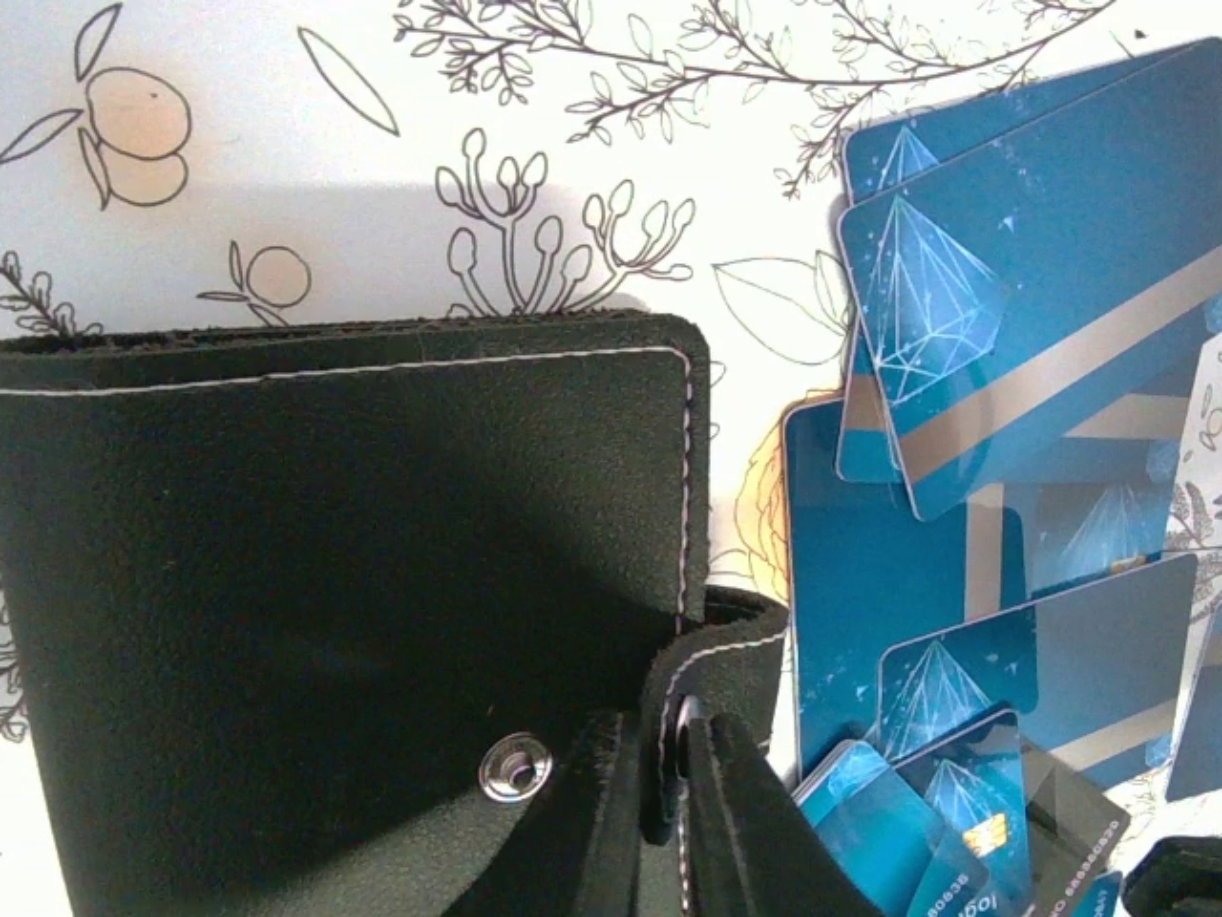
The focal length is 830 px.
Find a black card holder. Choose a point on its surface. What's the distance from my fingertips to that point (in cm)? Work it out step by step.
Where the fingertips would meet: at (666, 755), depth ≈ 9.5 cm
Black card holder: at (352, 543), depth ≈ 8.3 cm
Ahead = object depth - fingertip depth = 8.3 - 9.5 = -1.2 cm
Right of the fingertips ≈ -3.2 cm
Down from the fingertips ≈ -2.6 cm
Distance = √(ahead² + right² + down²) = √((-1.2)² + (-3.2)² + (-2.6)²) = 4.3 cm
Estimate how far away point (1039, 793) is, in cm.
17.2
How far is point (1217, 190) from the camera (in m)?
0.153
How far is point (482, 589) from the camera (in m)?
0.090
